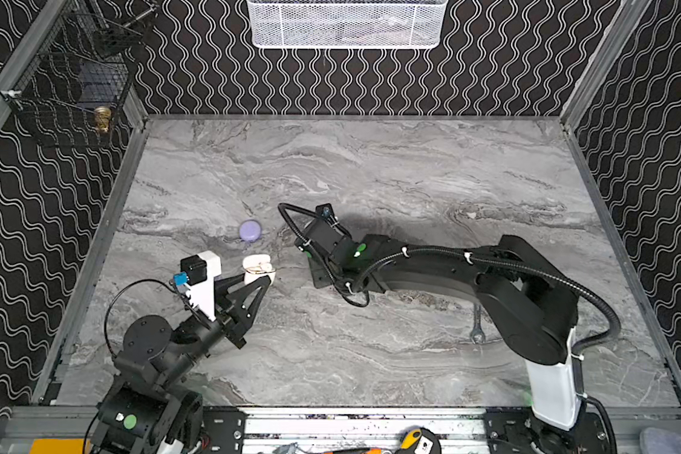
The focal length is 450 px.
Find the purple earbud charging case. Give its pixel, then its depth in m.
(250, 231), 1.004 m
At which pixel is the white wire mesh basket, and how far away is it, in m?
(294, 10), 1.039 m
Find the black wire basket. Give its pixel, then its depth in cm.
(74, 85), 95.6 cm
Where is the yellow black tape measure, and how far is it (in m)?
(420, 448), 0.722 m
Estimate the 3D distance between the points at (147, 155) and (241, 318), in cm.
64.7
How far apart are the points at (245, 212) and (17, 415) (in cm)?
54.3
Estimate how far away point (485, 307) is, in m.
0.500
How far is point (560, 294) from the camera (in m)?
0.530
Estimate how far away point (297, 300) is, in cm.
91.4
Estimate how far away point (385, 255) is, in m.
0.652
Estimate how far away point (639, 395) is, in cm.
80.3
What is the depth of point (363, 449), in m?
0.741
